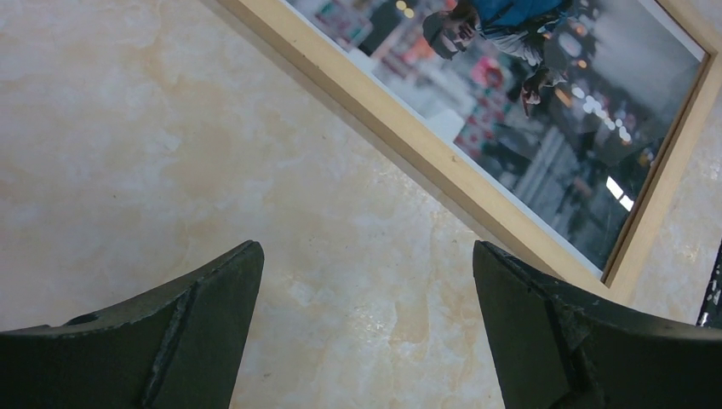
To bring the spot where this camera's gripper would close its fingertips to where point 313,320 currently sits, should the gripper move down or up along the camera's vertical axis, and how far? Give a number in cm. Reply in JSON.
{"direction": "down", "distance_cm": 5.7}

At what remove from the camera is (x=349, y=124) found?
272mm

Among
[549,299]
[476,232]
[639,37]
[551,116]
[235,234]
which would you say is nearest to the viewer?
[549,299]

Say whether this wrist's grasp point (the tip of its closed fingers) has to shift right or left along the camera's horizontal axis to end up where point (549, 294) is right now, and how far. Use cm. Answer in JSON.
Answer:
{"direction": "right", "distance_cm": 4.6}

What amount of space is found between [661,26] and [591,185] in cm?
22.0

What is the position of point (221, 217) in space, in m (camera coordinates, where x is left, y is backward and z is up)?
(0.094, -0.236, -0.008)

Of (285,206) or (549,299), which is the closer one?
(549,299)

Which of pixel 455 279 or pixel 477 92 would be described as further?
pixel 477 92

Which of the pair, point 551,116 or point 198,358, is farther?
point 551,116

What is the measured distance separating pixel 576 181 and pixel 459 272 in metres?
0.136

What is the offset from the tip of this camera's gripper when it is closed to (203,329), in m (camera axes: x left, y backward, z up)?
(0.043, 0.053, -0.014)

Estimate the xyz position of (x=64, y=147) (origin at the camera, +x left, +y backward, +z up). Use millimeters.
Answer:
(182, -218, 34)

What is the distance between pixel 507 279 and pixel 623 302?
26.8 centimetres

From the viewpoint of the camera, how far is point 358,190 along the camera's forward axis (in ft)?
0.870

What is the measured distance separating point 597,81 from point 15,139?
448mm

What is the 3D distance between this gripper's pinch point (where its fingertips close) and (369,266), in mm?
111

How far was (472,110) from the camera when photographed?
294 millimetres

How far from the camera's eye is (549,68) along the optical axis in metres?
0.325

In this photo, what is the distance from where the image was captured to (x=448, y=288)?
272 millimetres

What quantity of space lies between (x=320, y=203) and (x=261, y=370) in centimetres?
11.3

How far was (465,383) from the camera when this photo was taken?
0.263 meters

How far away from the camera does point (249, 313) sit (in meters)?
0.132

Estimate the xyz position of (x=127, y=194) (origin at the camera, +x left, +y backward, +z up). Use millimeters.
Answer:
(147, -223, 6)

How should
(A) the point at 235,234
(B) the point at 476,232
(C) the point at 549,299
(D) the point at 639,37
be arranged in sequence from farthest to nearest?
(D) the point at 639,37, (B) the point at 476,232, (A) the point at 235,234, (C) the point at 549,299

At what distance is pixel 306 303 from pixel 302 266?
0.081 ft

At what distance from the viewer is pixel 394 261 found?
0.264 metres

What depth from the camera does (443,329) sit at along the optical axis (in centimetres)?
26.6
